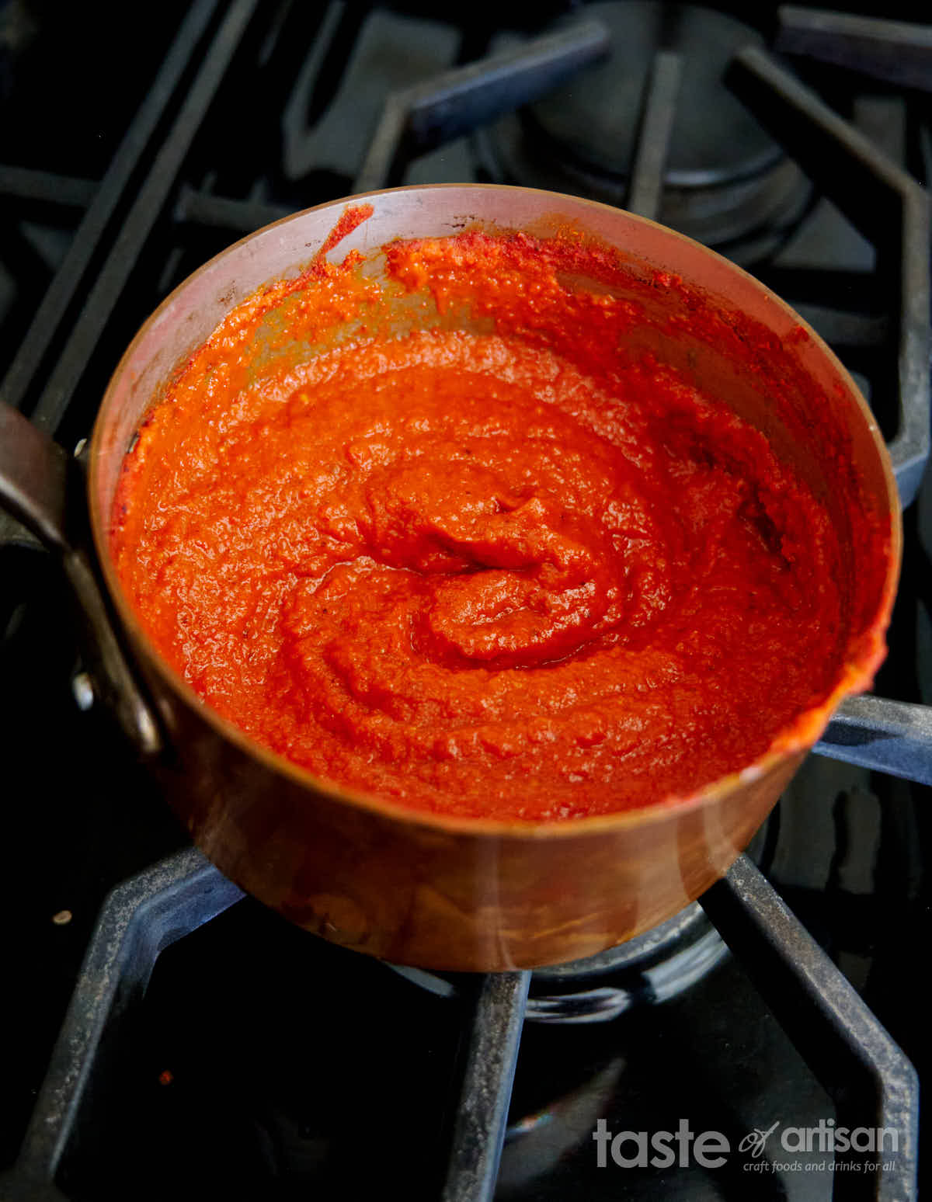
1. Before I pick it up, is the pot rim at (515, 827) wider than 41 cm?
No
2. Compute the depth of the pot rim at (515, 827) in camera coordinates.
About 0.335 m
